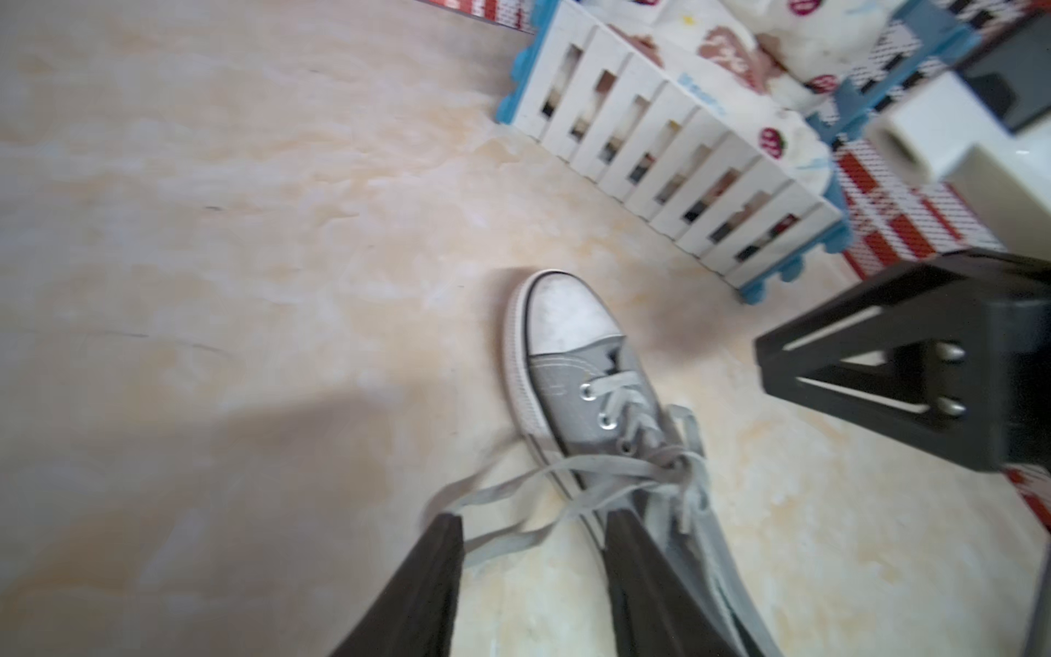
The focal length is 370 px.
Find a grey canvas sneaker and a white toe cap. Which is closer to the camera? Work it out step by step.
Grey canvas sneaker: at (618, 450), depth ~ 18.5 cm
White toe cap: at (567, 316), depth ~ 20.8 cm
Comparison: 18.5 < 20.8
Closer to the camera: grey canvas sneaker
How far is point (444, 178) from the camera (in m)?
0.275
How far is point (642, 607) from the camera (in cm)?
6.8
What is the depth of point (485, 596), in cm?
16.7
